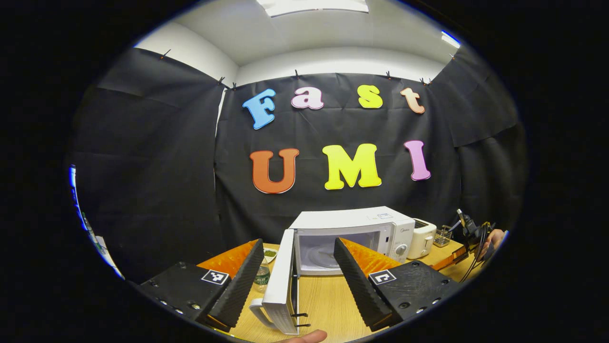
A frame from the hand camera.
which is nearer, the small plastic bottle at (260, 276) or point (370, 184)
the small plastic bottle at (260, 276)

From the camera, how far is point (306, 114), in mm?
about 892 mm

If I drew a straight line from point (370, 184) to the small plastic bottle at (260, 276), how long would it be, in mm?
about 730 mm

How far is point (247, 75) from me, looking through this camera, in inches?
about 44.8 in

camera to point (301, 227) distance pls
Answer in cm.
about 39.1 cm

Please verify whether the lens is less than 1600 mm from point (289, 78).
yes

